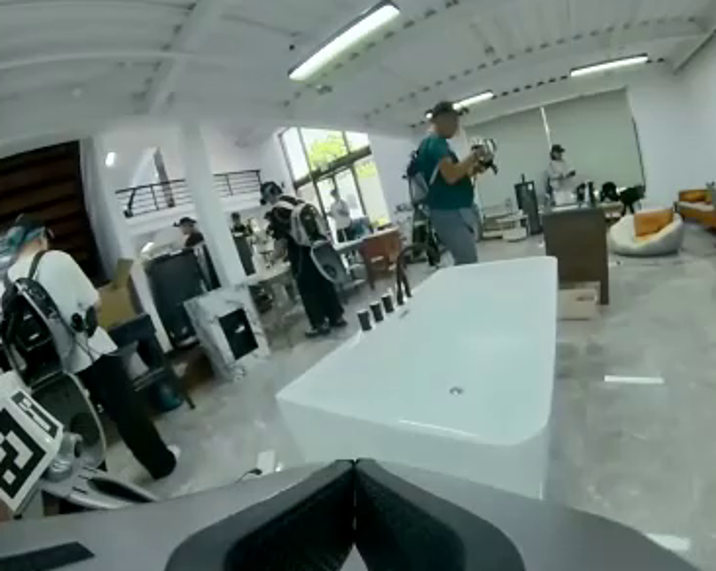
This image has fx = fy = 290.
distance from camera to the point at (591, 405): 1.1 m
the point at (280, 114) observed depth: 3.6 m
sensor-to-point at (450, 208) distance: 2.1 m
which nearer the point at (486, 73) or the point at (617, 450): the point at (617, 450)
